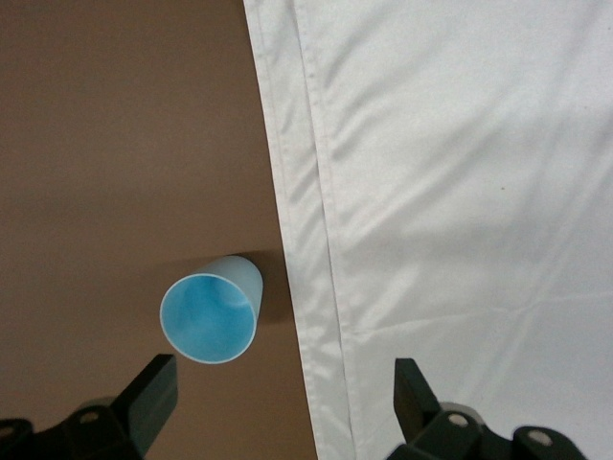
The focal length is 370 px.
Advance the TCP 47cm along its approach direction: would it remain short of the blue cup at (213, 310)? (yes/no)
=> no
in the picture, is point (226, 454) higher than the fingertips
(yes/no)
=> no
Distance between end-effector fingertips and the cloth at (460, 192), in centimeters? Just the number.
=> 24
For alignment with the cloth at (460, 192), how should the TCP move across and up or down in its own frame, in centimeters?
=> right by 14; up by 8
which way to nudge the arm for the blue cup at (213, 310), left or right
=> left
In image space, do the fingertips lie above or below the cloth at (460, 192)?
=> below
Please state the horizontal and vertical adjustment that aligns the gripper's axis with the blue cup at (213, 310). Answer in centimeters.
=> left by 8; down by 3
